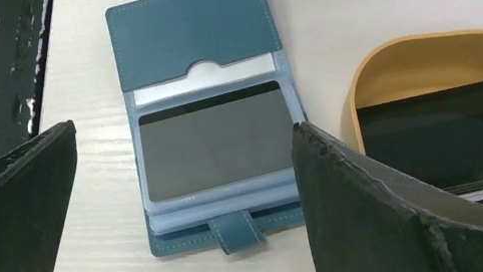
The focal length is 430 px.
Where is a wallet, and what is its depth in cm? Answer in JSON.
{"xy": [205, 78], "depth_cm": 26.7}
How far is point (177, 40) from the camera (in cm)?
27.5
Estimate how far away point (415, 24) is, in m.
0.267
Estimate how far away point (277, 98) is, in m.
0.247
